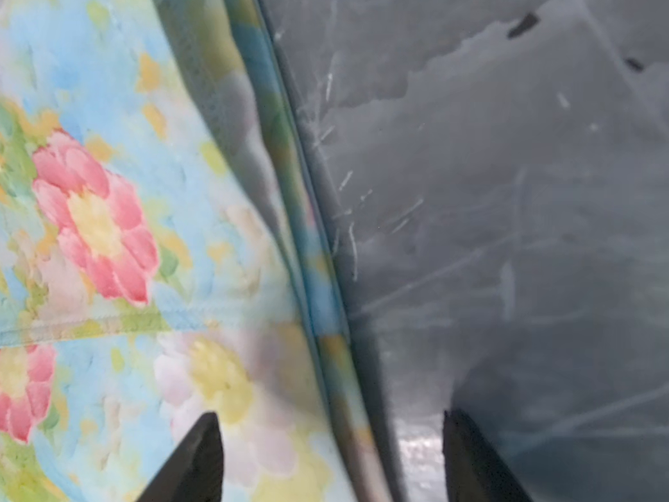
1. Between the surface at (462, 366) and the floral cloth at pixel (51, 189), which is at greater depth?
The floral cloth at pixel (51, 189)
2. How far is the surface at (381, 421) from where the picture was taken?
11.2 centimetres
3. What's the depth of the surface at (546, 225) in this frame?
8.4 centimetres
